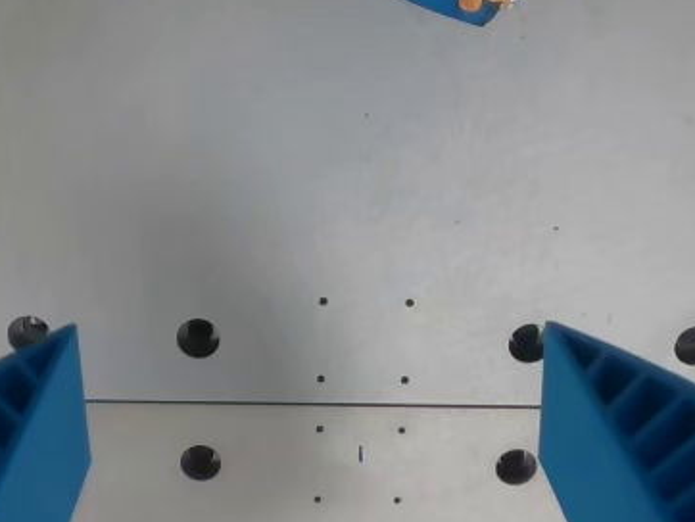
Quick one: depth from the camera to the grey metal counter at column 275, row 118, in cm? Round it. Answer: 46cm
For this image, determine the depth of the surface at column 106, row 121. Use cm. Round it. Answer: 45cm
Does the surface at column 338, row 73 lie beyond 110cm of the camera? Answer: no
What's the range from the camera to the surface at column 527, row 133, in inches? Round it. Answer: 18in
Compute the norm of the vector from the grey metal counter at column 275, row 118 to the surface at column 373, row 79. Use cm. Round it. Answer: 4cm
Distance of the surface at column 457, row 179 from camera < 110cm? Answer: yes
